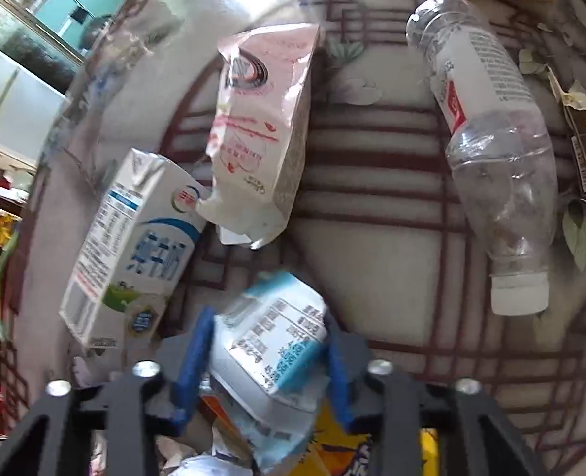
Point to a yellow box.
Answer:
[345, 472]

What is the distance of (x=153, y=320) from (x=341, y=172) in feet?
0.470

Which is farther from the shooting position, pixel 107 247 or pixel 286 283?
pixel 107 247

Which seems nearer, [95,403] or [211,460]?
[95,403]

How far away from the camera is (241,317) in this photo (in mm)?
104

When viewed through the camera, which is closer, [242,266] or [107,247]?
[107,247]

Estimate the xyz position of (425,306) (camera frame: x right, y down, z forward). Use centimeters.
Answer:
(6.8, 3.5, 14.2)

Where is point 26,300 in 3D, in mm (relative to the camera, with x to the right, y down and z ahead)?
(-282, 69, 226)

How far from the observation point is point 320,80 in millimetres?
188

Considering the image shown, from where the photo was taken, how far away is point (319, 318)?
102 millimetres

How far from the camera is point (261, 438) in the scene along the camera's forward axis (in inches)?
3.37

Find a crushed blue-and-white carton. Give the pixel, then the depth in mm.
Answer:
(274, 344), 94 mm

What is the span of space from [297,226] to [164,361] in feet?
0.355

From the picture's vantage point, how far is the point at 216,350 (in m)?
0.096

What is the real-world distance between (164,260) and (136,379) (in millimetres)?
99

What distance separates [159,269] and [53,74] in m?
1.966

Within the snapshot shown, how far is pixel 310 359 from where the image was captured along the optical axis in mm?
93

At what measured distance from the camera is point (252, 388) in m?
0.086

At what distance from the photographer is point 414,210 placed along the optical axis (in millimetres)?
155
